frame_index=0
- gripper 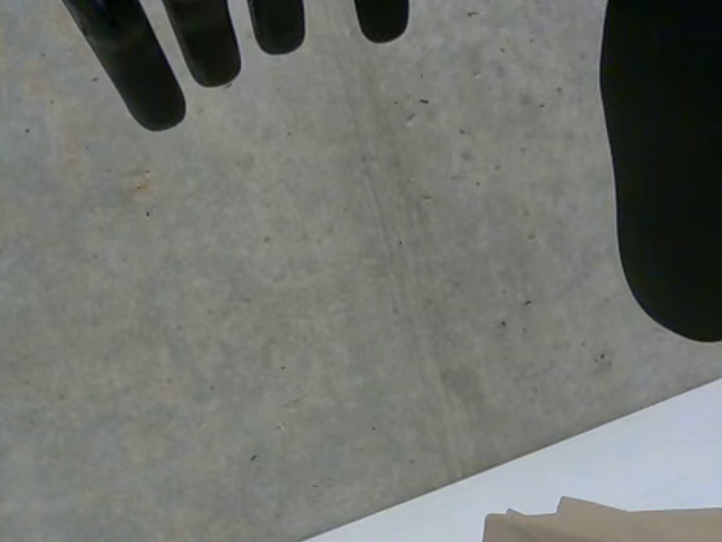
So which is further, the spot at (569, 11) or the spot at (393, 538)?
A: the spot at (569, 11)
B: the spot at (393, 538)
A: the spot at (569, 11)

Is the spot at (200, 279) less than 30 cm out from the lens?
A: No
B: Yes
A: No

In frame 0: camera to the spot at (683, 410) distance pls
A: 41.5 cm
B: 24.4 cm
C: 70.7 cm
C: 70.7 cm

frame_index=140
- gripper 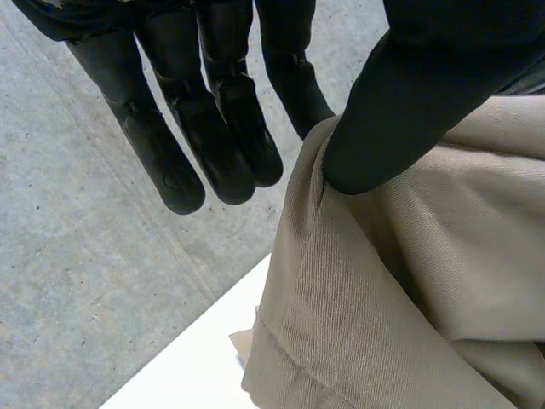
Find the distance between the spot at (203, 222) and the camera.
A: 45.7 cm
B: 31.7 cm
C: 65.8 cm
C: 65.8 cm

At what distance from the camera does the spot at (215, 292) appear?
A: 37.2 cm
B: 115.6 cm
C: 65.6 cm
C: 65.6 cm

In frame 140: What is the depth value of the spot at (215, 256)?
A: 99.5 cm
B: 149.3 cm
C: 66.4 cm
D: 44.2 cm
C: 66.4 cm

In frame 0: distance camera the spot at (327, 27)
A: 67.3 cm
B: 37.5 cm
A: 67.3 cm

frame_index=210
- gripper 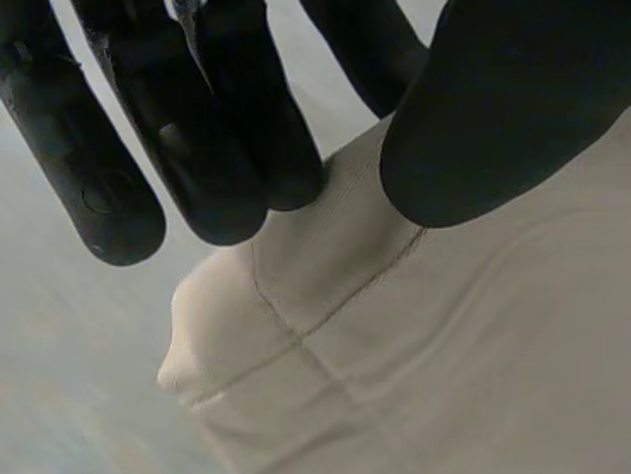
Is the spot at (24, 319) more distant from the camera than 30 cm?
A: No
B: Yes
B: Yes

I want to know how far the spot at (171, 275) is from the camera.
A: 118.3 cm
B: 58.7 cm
B: 58.7 cm

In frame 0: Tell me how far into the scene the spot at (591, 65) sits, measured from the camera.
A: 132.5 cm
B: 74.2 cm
B: 74.2 cm

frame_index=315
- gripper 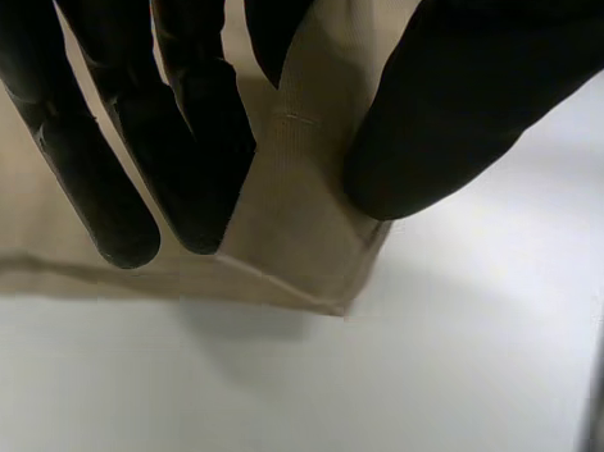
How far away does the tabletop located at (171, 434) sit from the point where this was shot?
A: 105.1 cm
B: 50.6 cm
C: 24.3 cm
C: 24.3 cm

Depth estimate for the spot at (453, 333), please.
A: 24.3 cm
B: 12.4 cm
A: 24.3 cm

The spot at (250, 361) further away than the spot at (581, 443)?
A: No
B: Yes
B: Yes

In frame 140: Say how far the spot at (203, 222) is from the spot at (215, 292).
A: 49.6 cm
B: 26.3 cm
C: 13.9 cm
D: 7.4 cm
C: 13.9 cm

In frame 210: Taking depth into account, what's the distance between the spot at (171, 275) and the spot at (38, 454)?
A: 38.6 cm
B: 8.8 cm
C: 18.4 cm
C: 18.4 cm

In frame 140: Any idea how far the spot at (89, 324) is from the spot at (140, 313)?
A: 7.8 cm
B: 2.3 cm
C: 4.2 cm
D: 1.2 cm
A: 7.8 cm

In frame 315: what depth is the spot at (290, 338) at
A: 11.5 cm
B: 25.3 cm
B: 25.3 cm

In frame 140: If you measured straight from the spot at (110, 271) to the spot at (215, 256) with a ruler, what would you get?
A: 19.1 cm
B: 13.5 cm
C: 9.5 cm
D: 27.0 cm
A: 19.1 cm

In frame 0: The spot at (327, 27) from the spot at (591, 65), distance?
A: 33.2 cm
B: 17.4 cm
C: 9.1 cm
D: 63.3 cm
A: 33.2 cm

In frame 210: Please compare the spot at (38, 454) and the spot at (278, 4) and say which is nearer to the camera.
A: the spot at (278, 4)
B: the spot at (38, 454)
B: the spot at (38, 454)

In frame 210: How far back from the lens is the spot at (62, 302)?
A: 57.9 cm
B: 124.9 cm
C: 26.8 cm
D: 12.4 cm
A: 57.9 cm

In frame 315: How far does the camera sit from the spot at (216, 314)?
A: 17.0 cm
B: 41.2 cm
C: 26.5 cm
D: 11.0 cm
C: 26.5 cm

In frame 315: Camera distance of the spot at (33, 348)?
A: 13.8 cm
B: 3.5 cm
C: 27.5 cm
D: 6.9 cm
C: 27.5 cm

